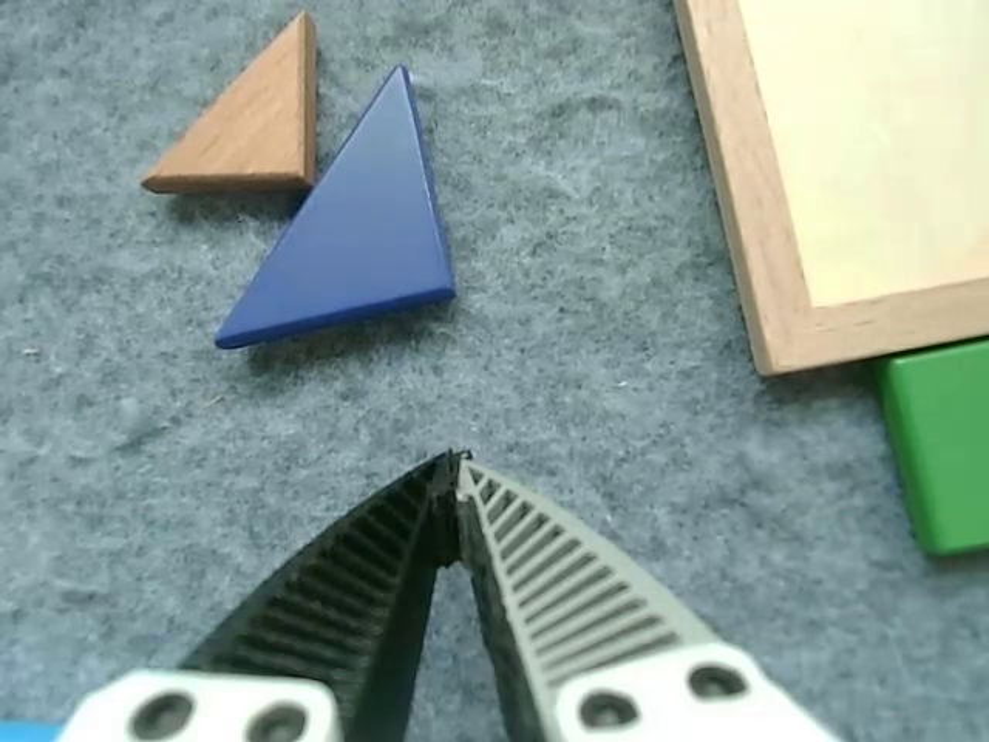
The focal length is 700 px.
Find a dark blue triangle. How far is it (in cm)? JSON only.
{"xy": [353, 224], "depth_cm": 13.4}
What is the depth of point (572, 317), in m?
0.137
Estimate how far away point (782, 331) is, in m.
0.125
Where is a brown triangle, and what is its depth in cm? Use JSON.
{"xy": [249, 130], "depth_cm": 13.7}
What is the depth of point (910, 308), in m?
0.122
